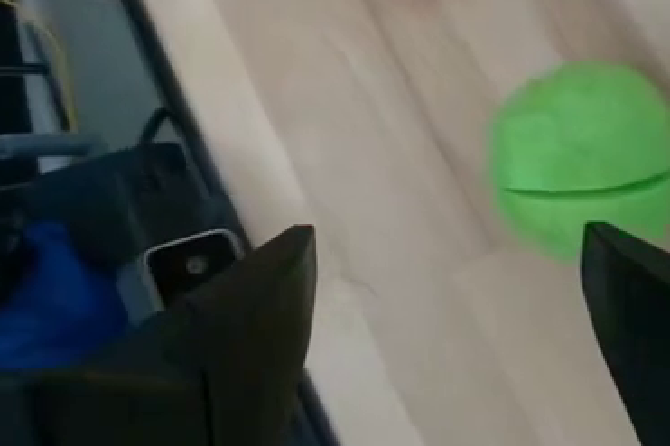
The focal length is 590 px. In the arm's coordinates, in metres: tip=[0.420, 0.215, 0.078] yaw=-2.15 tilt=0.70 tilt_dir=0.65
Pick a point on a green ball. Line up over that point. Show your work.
Green ball: pixel (587, 159)
Spot straight below the gripper: (536, 207)
Gap right in the image ≈ 0.011 m
Gap up in the image ≈ 0.012 m
Image right, in the arm's axes = (cos(yaw), sin(yaw)) = (cos(-2.15), sin(-2.15)) = (-0.547, -0.837)
Image up, in the arm's axes = (-sin(yaw), cos(yaw)) = (0.837, -0.547)
Move = gap right * image right + gap up * image up = 0.011 * (-0.547, -0.837) + 0.012 * (0.837, -0.547) = (0.004, -0.016) m
Target = tip + move = (0.420, 0.215) + (0.004, -0.016) = (0.424, 0.199) m
Distance to move = sqrt(0.004^2 + (-0.016)^2) = 0.016 m
Lined up already (within 0.02 m)? 0.016 < 0.02, so yes
